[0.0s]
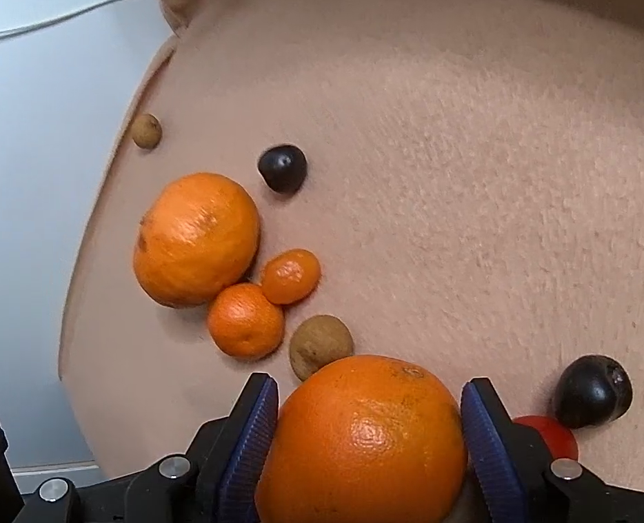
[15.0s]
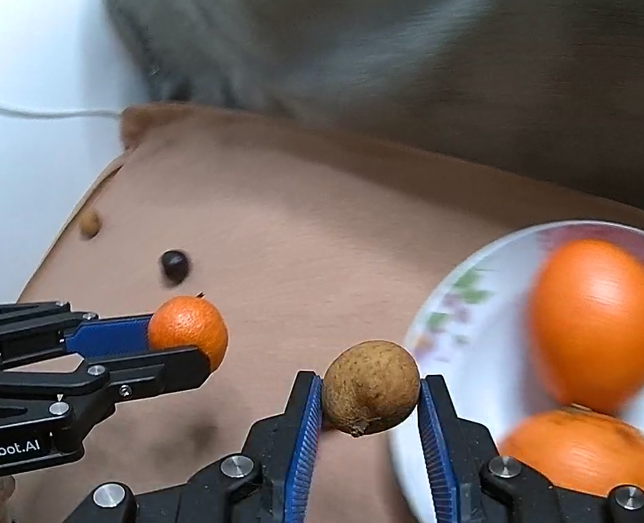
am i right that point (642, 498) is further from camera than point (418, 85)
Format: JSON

{"estimate": false}

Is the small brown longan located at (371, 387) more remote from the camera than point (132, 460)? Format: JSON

{"estimate": false}

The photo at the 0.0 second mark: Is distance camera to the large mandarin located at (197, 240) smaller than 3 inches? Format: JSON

{"estimate": false}

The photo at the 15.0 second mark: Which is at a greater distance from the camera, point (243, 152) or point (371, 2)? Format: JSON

{"estimate": "point (243, 152)"}

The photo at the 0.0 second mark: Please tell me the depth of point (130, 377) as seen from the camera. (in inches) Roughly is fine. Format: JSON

{"estimate_in": 11}

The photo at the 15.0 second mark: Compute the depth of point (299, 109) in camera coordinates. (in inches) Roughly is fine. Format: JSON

{"estimate_in": 12}

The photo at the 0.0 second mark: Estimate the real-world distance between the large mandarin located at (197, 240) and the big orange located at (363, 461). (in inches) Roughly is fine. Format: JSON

{"estimate_in": 5}

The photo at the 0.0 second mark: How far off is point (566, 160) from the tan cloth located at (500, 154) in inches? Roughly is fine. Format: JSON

{"estimate_in": 1}

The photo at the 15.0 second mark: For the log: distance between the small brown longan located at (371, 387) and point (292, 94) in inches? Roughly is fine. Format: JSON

{"estimate_in": 9}

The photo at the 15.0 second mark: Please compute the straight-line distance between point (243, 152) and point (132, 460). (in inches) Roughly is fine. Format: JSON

{"estimate_in": 11}

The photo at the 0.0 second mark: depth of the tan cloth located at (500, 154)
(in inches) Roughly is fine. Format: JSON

{"estimate_in": 6}

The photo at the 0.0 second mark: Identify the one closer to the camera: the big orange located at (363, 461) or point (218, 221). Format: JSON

{"estimate": "big orange located at (363, 461)"}

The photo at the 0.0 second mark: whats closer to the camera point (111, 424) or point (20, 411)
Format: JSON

{"estimate": "point (111, 424)"}

